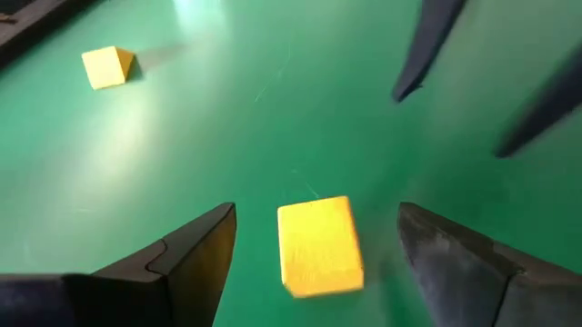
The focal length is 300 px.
viewer distance to the small yellow block @ [318, 245]: 10.7 centimetres
pixel [347, 109] depth from viewpoint: 18.9 centimetres
pixel [514, 195] range from camera: 13.9 centimetres
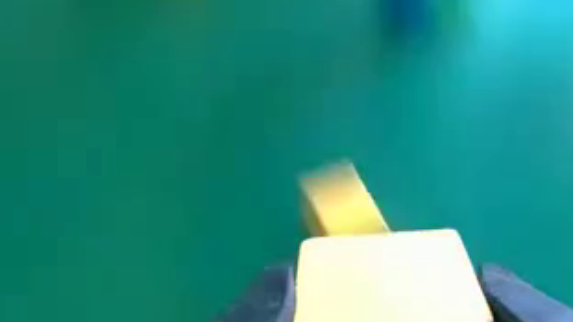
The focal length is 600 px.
viewer distance to pixel [69, 295]: 30.4 centimetres
pixel [524, 204] depth from viewpoint: 32.3 centimetres
pixel [350, 289] range from camera: 9.2 centimetres
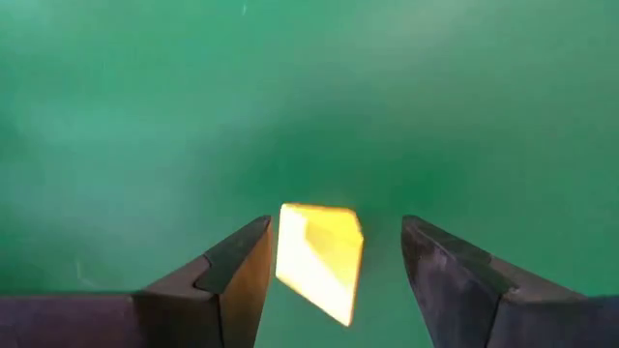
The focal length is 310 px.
viewer distance to pixel [585, 224]: 12.1 centimetres
the yellow block @ [319, 258] depth from viewpoint: 10.7 centimetres
pixel [263, 96] range from camera: 11.1 centimetres
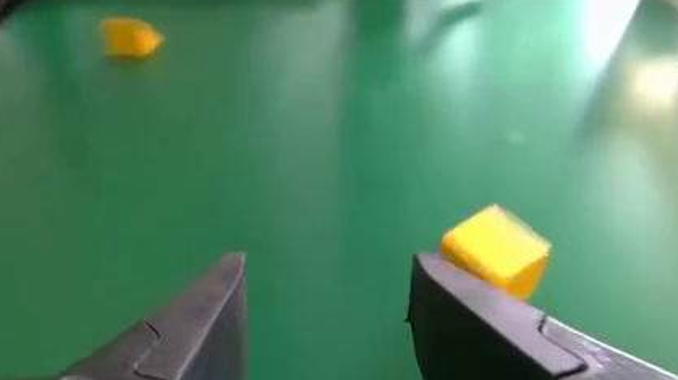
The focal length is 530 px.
viewer distance to pixel [322, 23]: 42.9 centimetres
pixel [334, 99] depth from viewpoint: 34.4 centimetres
the yellow block @ [499, 248] range from camera: 20.6 centimetres
